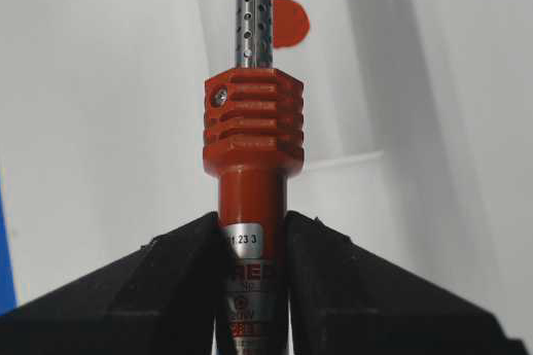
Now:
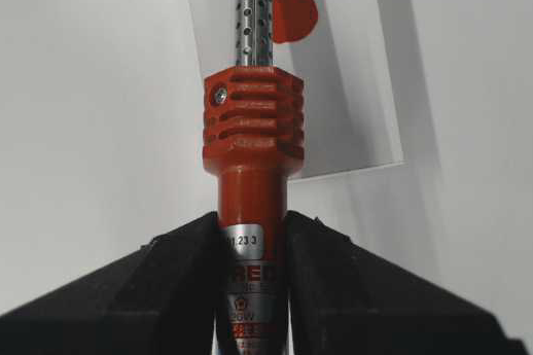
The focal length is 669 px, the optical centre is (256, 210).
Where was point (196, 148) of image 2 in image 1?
[197, 148]
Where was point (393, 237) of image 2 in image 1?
[372, 222]
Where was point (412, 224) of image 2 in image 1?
[389, 211]
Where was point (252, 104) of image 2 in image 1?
moved
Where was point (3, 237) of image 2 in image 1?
[28, 223]
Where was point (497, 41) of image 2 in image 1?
[460, 55]
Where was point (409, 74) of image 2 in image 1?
[384, 83]
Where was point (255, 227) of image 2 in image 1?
moved
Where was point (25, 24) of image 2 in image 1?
[53, 40]
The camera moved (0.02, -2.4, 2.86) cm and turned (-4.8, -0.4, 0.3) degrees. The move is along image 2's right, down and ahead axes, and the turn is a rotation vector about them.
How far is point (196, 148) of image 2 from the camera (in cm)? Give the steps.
In image 1: (197, 148)
Lens distortion: small
With the camera's turn undone = (197, 148) rotated by (4.8, 0.4, -0.3) degrees = (201, 91)
Shift in y = 91 - 148 = -57 px
Pixels from centre = 91 - 210 = -119 px
Depth = (focal length * move down - pixels from centre * move ahead) / shift = (669 * (-2.4) - (-119) * 2.86) / (-57) = (-1605.6 - (-340.34)) / (-57) = -1265.26 / (-57) = 22.2 cm
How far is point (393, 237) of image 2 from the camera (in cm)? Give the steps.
In image 1: (372, 222)
Lens distortion: small
With the camera's turn undone = (372, 222) rotated by (4.8, 0.4, -0.3) degrees = (377, 165)
Shift in y = 165 - 237 = -72 px
Pixels from centre = 165 - 210 = -45 px
Depth = (focal length * move down - pixels from centre * move ahead) / shift = (669 * (-2.4) - (-45) * 2.86) / (-72) = (-1605.6 - (-128.7)) / (-72) = -1476.9 / (-72) = 20.5 cm
